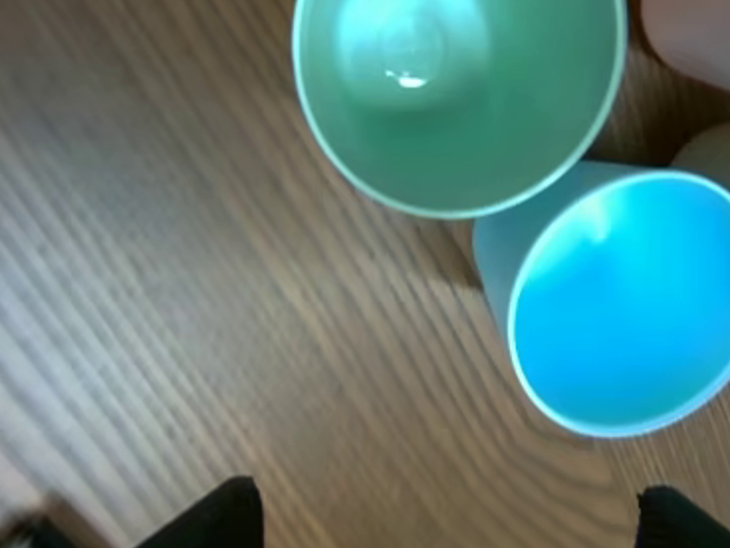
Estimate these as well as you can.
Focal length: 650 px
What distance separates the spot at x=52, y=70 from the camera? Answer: about 21.5 centimetres
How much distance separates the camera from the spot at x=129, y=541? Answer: about 27.4 centimetres
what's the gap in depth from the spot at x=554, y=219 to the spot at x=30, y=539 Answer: about 10.5 centimetres
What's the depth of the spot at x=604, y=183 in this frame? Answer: about 15.3 centimetres
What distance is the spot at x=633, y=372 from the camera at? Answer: about 19.3 centimetres
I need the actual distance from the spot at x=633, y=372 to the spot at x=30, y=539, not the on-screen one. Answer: about 23.2 centimetres
